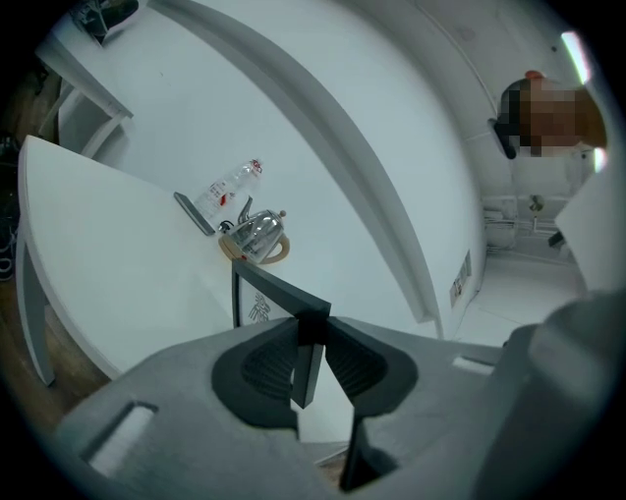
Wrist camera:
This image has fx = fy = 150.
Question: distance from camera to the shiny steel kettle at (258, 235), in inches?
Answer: 18.2 inches

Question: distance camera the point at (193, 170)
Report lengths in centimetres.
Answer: 46.9 centimetres

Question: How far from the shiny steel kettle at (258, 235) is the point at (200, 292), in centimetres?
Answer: 28.7 centimetres

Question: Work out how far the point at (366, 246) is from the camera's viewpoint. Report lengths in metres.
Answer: 0.794 metres

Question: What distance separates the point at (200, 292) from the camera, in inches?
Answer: 7.8 inches

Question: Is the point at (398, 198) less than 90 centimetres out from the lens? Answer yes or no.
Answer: Yes

